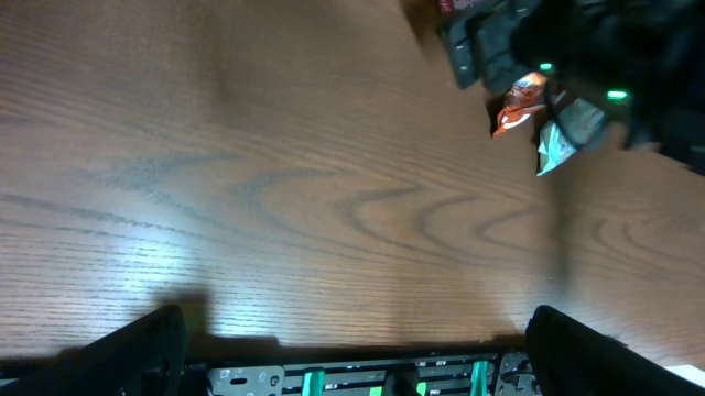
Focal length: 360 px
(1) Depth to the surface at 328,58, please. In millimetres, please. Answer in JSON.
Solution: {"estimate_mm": 369}
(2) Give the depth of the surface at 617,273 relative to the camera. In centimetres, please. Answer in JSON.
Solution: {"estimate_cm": 62.6}
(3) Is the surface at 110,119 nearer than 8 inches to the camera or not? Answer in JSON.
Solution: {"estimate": false}
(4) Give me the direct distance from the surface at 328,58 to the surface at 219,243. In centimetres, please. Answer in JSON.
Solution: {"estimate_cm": 21.7}
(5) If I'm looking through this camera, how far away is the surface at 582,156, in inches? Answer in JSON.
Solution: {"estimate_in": 21.7}
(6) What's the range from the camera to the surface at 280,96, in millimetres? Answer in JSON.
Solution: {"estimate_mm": 354}
